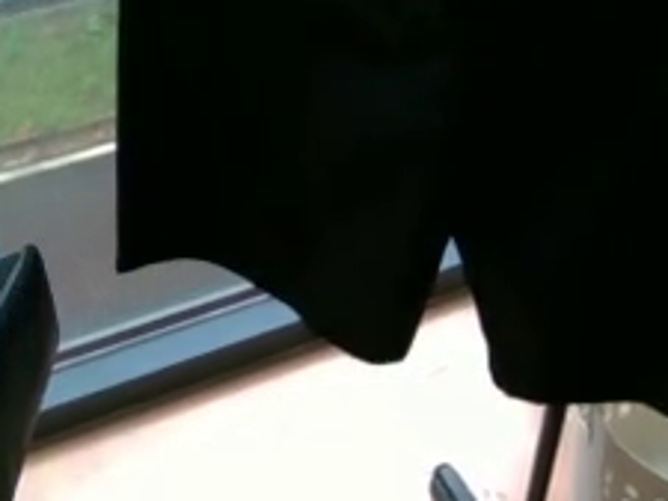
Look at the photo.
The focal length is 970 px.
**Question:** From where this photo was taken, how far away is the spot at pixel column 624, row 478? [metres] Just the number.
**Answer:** 1.11

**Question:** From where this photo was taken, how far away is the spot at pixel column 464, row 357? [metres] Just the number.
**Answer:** 1.54

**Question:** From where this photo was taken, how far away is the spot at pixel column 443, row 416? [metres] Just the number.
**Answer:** 1.46

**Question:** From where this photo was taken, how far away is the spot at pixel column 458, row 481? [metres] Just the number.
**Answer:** 1.32

